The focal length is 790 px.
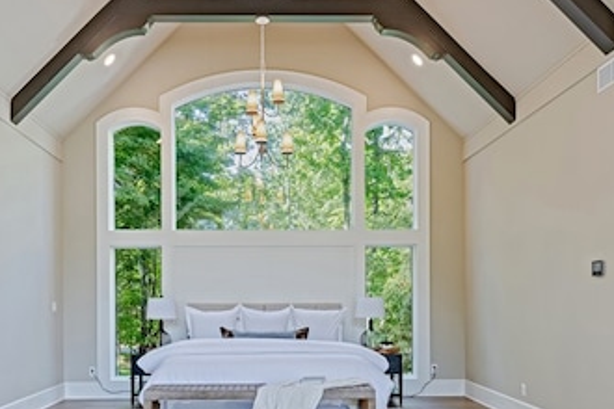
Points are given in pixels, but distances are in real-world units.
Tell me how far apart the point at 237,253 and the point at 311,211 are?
38.7 inches

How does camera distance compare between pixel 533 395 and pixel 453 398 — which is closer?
pixel 533 395

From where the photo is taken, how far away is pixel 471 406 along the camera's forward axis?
310 inches

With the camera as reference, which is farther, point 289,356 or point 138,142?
point 138,142

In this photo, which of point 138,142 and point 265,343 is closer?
point 265,343

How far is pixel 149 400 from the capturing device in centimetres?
582

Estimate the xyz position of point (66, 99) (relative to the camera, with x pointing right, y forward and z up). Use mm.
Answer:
(-2455, 7893, 1070)

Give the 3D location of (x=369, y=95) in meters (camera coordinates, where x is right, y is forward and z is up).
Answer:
(0.71, 9.07, 1.25)

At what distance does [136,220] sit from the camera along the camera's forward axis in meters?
8.88

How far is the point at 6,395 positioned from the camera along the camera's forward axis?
6.63 m

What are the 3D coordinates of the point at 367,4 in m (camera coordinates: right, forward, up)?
(0.53, 6.96, 1.76)

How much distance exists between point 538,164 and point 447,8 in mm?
1531

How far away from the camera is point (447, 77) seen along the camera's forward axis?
26.3 ft

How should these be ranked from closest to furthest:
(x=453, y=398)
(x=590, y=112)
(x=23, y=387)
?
(x=590, y=112), (x=23, y=387), (x=453, y=398)

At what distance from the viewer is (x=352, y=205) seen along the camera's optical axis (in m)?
8.95

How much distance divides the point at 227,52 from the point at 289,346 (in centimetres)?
370

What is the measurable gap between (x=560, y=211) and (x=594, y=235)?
614mm

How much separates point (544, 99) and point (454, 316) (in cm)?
321

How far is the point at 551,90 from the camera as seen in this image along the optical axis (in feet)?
21.1

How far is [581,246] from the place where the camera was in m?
5.91

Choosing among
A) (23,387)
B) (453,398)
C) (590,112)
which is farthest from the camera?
(453,398)

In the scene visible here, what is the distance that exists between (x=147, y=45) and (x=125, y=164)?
54.2 inches

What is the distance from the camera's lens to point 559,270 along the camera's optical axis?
6.32m
